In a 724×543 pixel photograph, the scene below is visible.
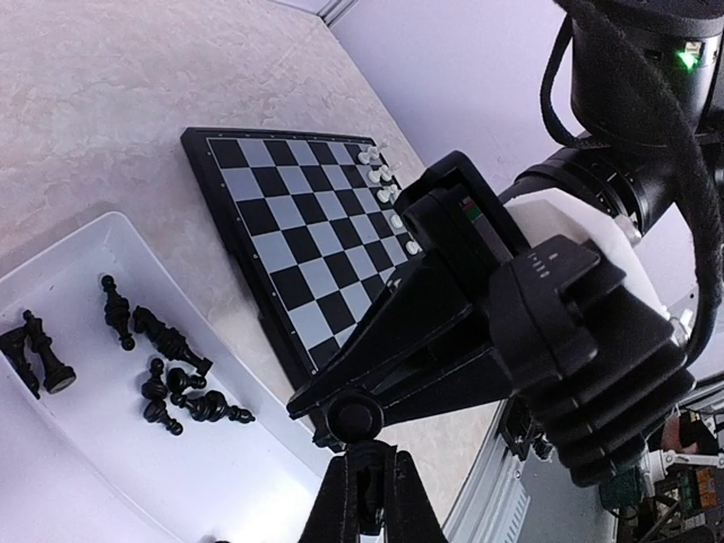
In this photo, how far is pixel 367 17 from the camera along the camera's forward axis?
2.239 ft

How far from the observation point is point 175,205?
27.3cm

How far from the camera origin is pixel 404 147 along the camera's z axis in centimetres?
62.5

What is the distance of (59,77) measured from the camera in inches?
8.91

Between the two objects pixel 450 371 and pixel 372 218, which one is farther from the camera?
pixel 372 218

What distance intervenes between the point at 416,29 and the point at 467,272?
69.5 cm

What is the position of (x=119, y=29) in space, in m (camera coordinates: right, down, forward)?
(-0.238, -0.237, 0.288)

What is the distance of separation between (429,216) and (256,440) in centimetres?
19.5

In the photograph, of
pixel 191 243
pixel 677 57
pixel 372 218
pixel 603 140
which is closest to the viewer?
pixel 677 57

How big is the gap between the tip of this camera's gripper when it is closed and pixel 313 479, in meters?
0.190

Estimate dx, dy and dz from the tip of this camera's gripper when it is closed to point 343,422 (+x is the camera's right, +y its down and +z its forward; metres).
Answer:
(-0.007, -0.006, 0.019)

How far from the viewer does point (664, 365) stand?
0.041 metres

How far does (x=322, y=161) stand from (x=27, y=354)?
1.078 feet

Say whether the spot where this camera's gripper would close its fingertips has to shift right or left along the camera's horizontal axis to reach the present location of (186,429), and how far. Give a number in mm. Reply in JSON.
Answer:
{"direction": "left", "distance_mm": 106}

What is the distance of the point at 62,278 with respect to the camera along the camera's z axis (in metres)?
0.188

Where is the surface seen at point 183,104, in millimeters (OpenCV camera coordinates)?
(-164, -153, 318)

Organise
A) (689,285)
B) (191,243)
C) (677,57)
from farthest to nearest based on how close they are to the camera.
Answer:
1. (689,285)
2. (191,243)
3. (677,57)

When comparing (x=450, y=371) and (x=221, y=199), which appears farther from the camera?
(x=221, y=199)

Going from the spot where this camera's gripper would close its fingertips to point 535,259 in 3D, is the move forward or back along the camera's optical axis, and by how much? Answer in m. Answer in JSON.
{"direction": "back", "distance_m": 0.019}

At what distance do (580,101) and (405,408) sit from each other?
13.4 cm

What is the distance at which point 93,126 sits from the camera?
240 mm

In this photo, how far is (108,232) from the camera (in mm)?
207

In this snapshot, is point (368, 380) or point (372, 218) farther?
point (372, 218)

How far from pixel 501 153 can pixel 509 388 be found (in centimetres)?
61.7

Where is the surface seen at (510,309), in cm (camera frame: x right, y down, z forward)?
(2.4, 0.6, 6.2)

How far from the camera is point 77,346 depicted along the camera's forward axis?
0.180 meters

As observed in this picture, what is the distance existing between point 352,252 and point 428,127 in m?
0.430
